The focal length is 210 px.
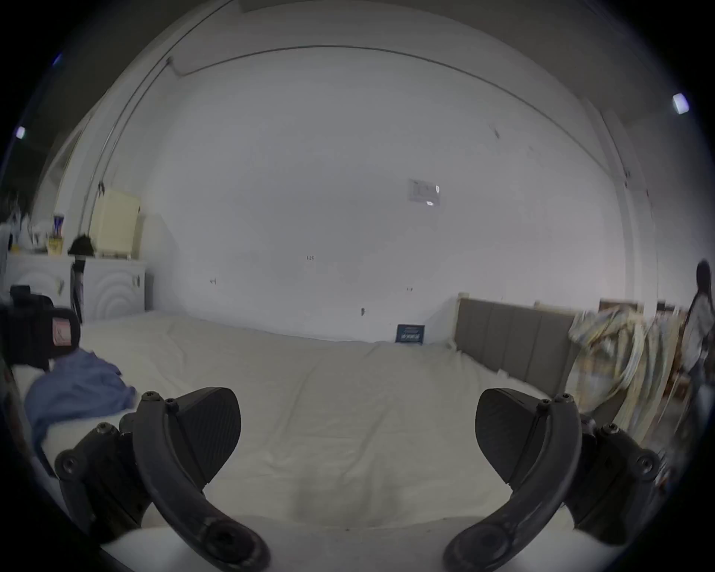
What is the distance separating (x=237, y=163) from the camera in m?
1.152

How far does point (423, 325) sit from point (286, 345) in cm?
80.8

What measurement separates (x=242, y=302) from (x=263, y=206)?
0.610 metres

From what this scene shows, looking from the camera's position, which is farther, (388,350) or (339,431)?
(388,350)

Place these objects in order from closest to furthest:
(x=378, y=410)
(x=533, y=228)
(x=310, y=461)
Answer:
(x=310, y=461), (x=378, y=410), (x=533, y=228)

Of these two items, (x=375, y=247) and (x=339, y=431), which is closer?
(x=339, y=431)

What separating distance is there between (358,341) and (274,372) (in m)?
0.616

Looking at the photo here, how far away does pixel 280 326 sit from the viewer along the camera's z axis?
1.190 meters

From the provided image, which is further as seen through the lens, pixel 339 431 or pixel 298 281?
pixel 298 281

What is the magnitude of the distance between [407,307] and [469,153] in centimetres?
124.5

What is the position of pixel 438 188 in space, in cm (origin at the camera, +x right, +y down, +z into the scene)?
(53.4, -64.4, 124.4)

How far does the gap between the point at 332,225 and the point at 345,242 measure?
132 millimetres

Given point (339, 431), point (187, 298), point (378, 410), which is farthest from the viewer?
point (187, 298)

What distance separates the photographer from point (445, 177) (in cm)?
124.4

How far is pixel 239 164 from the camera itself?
1154 millimetres

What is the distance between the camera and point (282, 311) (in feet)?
3.910

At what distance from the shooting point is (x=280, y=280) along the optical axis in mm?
1191

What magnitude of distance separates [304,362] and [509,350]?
32.19 inches

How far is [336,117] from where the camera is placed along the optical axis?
3.881 feet

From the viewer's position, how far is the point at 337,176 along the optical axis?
47.26 inches

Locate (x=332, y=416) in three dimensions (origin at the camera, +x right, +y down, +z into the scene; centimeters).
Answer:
(-6.2, 32.0, 45.5)

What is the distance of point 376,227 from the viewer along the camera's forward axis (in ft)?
4.018

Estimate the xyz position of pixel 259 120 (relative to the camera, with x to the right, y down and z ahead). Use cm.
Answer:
(-73.4, -123.2, 114.8)
